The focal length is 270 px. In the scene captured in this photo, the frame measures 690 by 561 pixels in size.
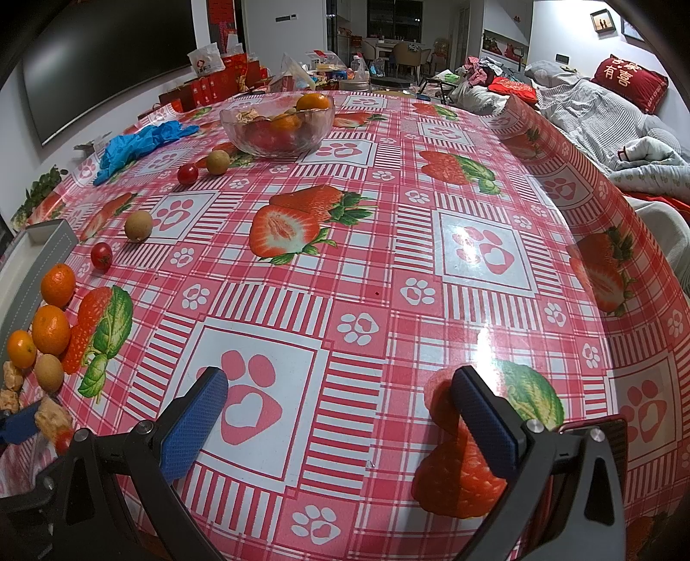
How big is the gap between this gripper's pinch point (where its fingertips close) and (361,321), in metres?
0.026

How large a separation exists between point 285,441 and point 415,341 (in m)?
0.075

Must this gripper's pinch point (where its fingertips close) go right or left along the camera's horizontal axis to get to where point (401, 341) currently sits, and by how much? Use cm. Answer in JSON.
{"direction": "right", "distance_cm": 2.9}

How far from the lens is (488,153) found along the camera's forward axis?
263 mm

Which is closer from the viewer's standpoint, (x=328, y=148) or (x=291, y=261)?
(x=291, y=261)

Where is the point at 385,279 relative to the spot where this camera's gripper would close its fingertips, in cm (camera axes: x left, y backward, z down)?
(-2.5, -1.6, -4.5)

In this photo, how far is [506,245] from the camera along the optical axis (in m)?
0.163

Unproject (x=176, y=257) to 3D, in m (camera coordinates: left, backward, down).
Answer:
(0.113, -0.160, -0.026)

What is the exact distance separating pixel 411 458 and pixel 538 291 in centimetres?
13.2

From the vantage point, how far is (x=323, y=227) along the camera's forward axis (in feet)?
0.560

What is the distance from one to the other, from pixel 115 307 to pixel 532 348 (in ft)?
0.866

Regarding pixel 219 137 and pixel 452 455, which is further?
pixel 219 137

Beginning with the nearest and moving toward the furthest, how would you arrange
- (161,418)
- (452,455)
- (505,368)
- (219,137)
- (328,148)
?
1. (161,418)
2. (452,455)
3. (505,368)
4. (328,148)
5. (219,137)

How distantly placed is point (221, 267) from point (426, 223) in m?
0.140

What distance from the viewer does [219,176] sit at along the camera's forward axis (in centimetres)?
22.5

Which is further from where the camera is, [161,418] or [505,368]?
[505,368]

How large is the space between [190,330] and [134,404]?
54mm

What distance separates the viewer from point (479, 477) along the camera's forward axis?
81 mm

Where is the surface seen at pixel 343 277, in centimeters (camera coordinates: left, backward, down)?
(-0.3, -14.7, -1.0)

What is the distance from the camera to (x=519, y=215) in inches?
7.29

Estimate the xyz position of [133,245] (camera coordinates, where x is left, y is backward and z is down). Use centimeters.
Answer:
(17.5, -17.4, -4.2)

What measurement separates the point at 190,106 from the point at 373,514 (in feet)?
7.214

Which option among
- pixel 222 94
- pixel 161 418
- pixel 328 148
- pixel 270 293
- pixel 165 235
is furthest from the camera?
pixel 222 94

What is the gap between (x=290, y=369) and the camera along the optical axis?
0.115 m

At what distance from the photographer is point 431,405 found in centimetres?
10.4

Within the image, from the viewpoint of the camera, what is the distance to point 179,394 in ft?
0.348

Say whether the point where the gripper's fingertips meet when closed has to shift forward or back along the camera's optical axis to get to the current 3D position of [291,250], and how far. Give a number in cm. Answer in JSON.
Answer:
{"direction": "forward", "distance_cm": 2.9}
